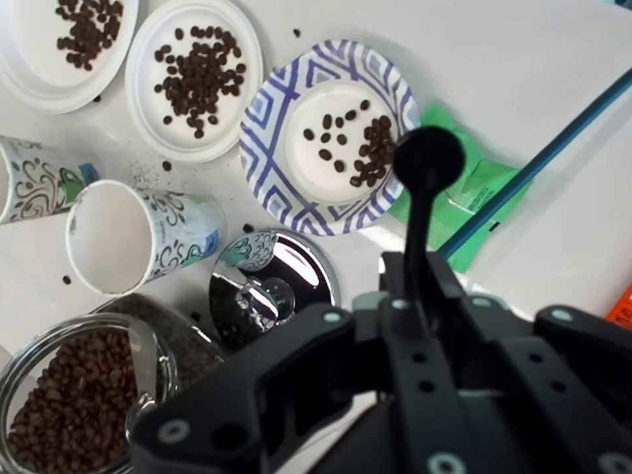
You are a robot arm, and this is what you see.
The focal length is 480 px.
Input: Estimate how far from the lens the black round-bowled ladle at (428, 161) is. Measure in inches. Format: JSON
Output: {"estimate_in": 5.5}
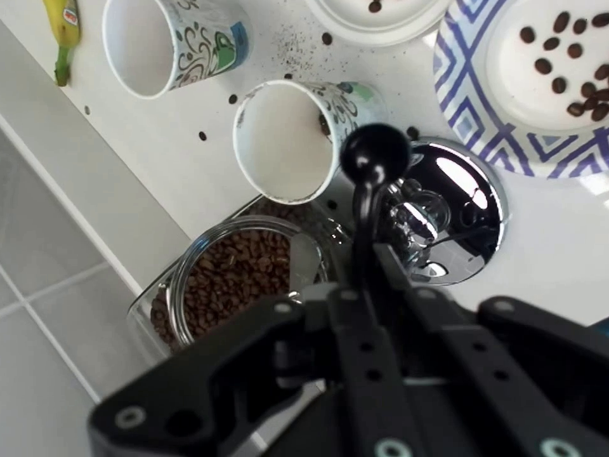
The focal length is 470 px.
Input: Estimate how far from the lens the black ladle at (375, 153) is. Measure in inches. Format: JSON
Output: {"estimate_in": 5.6}
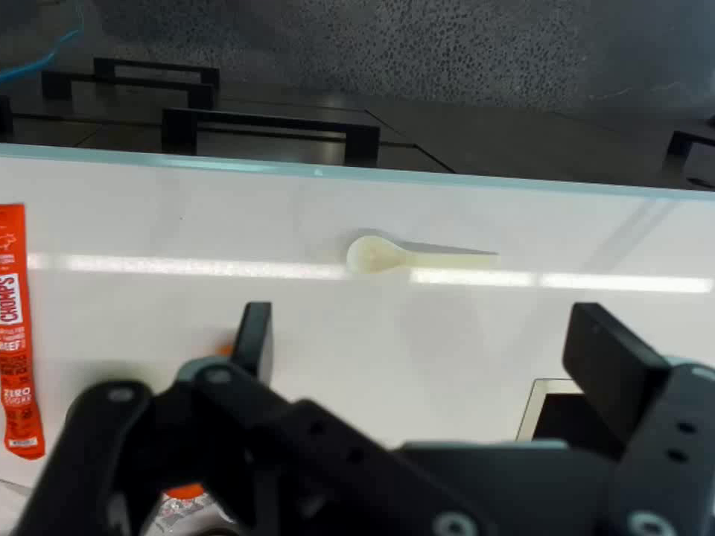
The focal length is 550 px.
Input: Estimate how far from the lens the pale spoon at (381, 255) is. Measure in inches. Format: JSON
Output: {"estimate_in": 19.5}
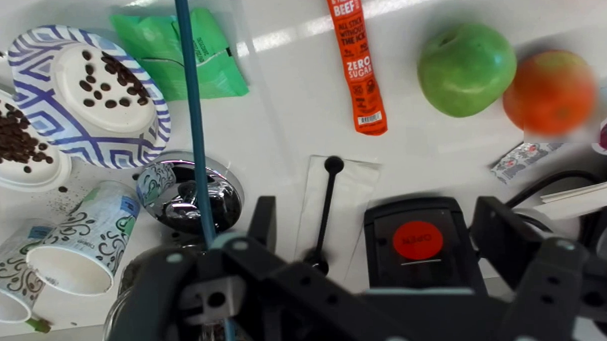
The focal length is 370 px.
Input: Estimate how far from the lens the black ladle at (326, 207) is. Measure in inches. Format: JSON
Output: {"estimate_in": 17.7}
